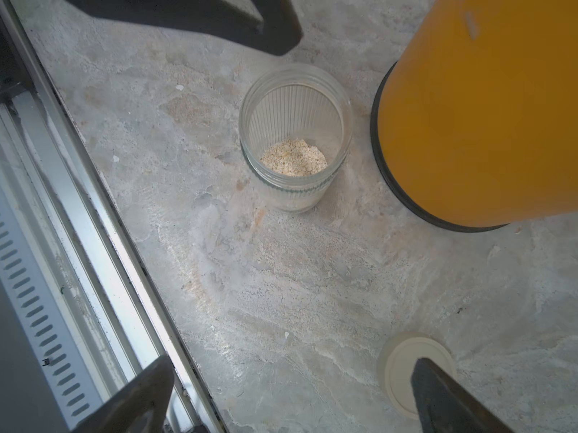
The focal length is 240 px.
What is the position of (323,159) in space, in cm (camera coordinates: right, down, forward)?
(4.3, -6.5, 30.1)

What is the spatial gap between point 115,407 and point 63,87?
0.385 metres

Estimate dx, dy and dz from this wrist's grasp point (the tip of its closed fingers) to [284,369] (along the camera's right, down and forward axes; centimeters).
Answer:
(-0.8, 10.4, 17.2)

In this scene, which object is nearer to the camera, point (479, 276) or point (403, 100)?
point (403, 100)

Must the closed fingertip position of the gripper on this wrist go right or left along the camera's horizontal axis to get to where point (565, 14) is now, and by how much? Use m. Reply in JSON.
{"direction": "right", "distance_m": 0.121}

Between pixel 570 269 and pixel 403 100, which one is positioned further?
pixel 570 269

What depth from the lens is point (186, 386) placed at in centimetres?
25.7

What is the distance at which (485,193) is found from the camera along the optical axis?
0.199 metres

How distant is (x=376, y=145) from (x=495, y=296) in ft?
0.720

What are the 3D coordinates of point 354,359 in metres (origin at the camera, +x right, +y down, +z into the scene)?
(0.074, 0.152, 0.267)

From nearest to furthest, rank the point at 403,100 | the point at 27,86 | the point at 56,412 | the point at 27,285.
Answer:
the point at 403,100, the point at 56,412, the point at 27,285, the point at 27,86

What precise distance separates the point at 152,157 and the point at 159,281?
13.7 centimetres

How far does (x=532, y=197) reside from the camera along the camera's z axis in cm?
17.8

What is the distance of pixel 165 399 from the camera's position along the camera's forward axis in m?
0.085

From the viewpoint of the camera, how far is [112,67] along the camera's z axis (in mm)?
313

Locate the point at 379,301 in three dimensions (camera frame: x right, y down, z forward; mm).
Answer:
(105, 92, 277)

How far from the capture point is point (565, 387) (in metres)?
0.265

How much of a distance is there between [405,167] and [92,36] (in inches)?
16.02

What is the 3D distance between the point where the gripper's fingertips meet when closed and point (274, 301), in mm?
187

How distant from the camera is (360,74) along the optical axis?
0.319 metres

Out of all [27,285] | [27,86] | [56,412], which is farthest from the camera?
[27,86]

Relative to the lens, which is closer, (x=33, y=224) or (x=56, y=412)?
(x=56, y=412)

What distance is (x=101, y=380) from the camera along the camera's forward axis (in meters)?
0.256

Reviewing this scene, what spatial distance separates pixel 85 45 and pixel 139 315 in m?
0.317

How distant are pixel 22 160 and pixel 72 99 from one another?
8.6cm

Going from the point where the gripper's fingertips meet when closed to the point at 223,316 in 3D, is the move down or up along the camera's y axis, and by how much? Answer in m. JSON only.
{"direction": "down", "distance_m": 0.052}

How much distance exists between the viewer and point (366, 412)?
0.259 meters
